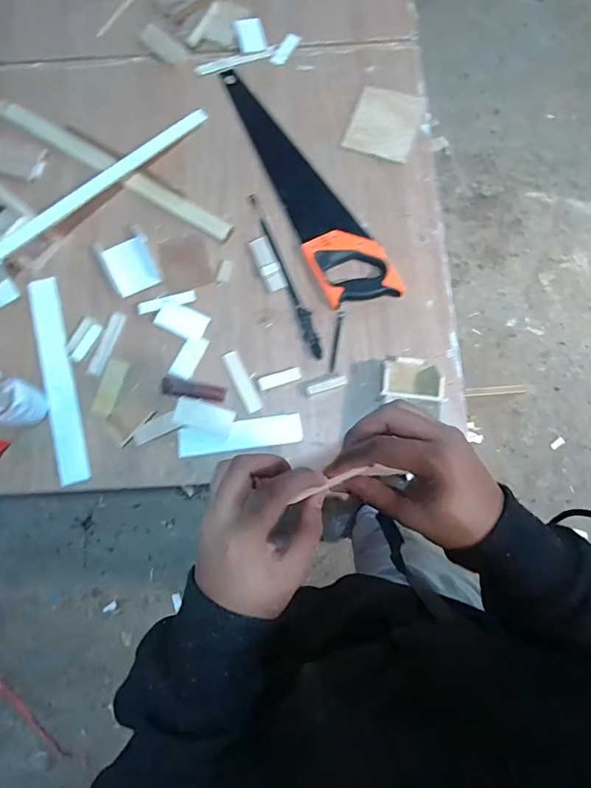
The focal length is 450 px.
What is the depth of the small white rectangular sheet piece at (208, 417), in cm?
69.4
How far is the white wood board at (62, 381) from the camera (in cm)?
71.7
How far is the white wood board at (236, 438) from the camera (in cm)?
70.0
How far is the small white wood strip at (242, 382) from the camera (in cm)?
71.3
